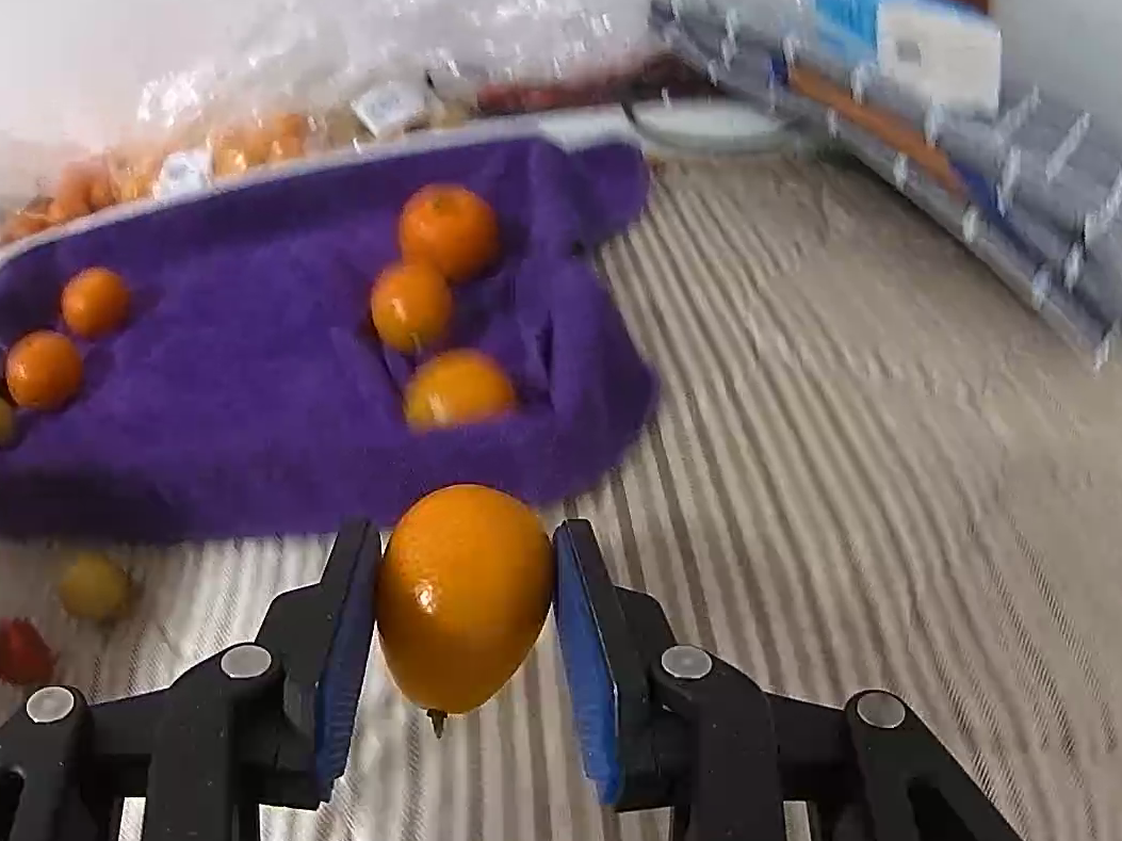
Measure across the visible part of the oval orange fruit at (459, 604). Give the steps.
Real span ≈ 2.9 cm
Endpoints: (377, 585), (544, 624)
Span in pixels = sqrt((544 - 377)^2 + (624 - 585)^2) = 171 px
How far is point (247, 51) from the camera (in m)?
0.444
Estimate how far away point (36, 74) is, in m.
0.456
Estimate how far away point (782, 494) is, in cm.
18.3
